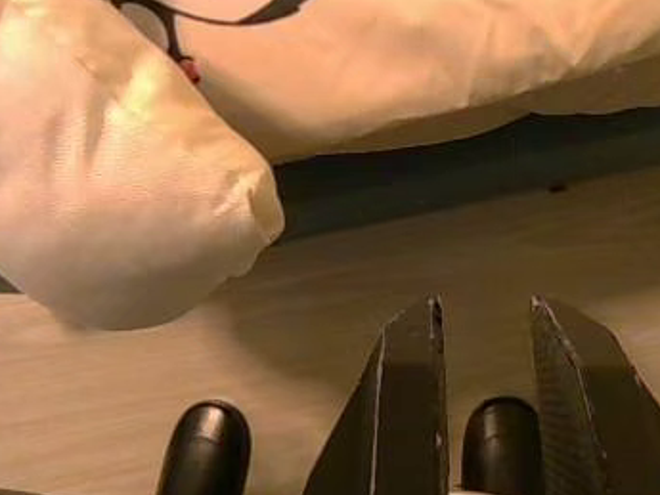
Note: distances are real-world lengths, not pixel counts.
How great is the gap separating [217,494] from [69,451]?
0.474 feet

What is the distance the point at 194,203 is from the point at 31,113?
3.8 centimetres

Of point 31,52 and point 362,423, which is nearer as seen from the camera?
point 362,423

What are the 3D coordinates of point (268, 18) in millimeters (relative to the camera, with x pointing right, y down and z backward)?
(-21, -82, -281)

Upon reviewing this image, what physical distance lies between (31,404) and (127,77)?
654 millimetres

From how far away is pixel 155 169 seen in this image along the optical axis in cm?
17.6

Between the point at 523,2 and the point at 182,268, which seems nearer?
the point at 182,268

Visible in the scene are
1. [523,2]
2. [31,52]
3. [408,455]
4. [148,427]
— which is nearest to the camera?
[408,455]

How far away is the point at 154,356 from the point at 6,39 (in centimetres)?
59.6

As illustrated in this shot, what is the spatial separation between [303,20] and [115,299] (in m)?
0.130

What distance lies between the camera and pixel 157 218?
0.180 metres

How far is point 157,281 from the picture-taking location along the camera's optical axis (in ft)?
0.637

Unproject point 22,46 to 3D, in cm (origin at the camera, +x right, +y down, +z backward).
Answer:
(-6.3, -4.2, -17.0)

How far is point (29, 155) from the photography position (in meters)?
0.175

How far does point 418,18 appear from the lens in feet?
0.892

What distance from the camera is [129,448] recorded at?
2.427ft

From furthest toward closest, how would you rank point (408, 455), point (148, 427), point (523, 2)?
point (148, 427)
point (523, 2)
point (408, 455)

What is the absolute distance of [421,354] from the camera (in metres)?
0.091

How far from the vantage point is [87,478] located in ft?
2.445

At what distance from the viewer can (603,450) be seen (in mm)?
74

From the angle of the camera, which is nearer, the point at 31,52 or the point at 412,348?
the point at 412,348

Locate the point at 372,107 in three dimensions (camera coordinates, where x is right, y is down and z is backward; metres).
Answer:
(0.017, -0.051, -0.287)
